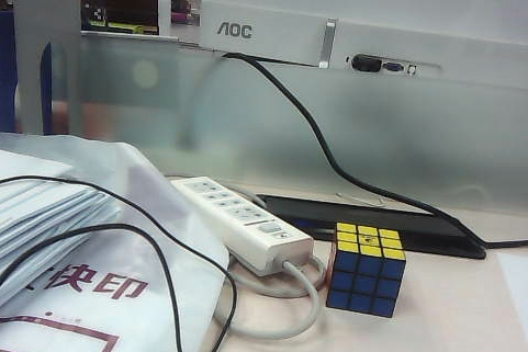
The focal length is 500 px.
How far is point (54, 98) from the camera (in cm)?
62.1
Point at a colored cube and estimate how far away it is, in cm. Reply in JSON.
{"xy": [367, 270], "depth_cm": 41.7}
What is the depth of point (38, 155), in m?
0.51
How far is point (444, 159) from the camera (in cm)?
66.5
